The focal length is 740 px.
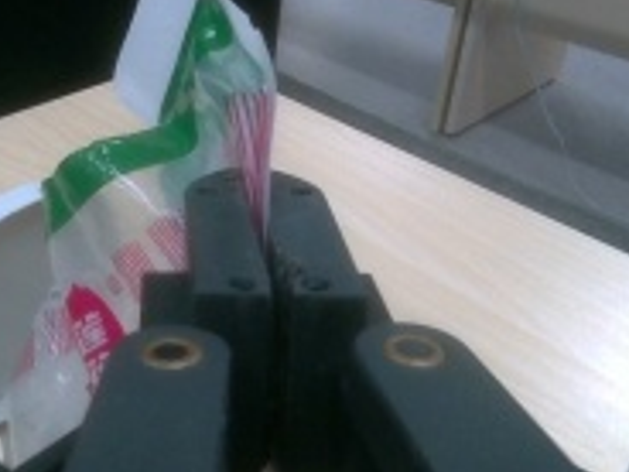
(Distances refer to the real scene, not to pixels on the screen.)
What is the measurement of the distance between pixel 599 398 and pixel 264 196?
1.216 feet

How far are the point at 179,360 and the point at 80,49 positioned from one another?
42.92 inches

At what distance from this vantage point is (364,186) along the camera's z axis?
0.57 m

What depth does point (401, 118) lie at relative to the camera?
83.41 inches

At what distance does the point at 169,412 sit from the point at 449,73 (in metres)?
1.93

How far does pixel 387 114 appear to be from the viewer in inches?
83.80

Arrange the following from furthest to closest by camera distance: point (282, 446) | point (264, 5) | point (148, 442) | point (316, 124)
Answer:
1. point (264, 5)
2. point (316, 124)
3. point (282, 446)
4. point (148, 442)

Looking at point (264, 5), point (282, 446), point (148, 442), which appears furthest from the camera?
point (264, 5)

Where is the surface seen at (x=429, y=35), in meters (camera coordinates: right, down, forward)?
(0.363, -0.655, 2.489)

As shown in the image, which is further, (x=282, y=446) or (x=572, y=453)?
(x=572, y=453)

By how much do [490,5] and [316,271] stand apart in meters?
1.87

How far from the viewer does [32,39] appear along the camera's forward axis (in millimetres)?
983

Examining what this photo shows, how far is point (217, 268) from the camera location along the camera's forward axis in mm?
85

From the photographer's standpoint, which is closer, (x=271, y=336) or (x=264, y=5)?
(x=271, y=336)

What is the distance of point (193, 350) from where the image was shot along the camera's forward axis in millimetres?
72

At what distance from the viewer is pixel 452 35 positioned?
6.112 ft

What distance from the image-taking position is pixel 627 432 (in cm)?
41.3

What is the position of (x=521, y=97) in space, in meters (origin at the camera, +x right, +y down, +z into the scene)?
(0.572, -0.397, 2.223)

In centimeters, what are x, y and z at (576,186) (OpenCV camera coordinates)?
(62.3, -12.6, 195.4)

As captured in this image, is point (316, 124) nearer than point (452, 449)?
No

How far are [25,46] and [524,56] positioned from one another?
149.0cm

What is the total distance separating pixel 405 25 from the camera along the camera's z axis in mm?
2551

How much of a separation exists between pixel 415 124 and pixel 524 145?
0.934 feet
